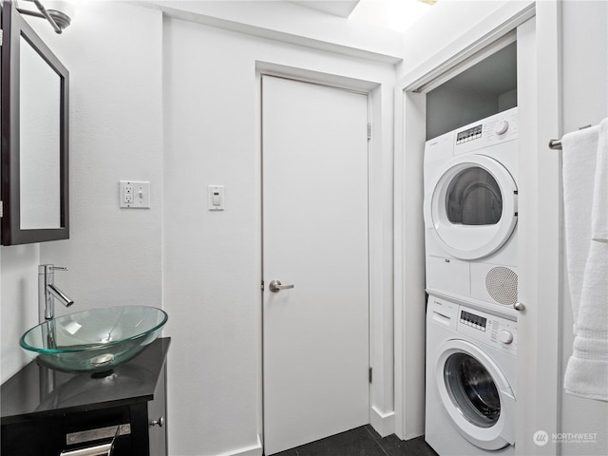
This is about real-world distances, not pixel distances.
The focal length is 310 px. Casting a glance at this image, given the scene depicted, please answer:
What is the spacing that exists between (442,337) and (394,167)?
977 millimetres

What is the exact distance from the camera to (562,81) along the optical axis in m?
1.03

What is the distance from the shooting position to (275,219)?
66.6 inches

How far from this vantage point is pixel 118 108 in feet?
4.30

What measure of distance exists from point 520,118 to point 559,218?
1.43 feet

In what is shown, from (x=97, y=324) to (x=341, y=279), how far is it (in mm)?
1216

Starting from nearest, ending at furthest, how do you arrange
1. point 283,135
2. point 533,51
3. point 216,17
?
point 533,51 < point 216,17 < point 283,135

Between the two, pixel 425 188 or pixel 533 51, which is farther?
pixel 425 188

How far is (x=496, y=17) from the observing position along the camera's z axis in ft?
4.06

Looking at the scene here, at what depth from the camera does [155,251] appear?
137 centimetres

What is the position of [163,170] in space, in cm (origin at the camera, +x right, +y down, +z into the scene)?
(-65, -26, 143)

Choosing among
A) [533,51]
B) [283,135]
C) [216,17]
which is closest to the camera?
[533,51]

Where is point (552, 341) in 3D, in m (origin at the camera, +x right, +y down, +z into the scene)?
(0.86, 0.39, 1.07)

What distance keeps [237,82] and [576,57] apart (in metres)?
1.33

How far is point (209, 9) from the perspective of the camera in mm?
1408

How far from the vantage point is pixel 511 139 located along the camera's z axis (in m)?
1.28

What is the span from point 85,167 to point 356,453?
6.38 ft

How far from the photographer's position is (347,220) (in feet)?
6.07

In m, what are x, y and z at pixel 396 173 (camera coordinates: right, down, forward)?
(0.54, -0.32, 1.82)

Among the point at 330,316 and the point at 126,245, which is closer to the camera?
the point at 126,245

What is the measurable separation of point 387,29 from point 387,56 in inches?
5.6

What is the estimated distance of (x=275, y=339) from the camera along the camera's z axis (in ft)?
5.57

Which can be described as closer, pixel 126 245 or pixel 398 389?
pixel 126 245
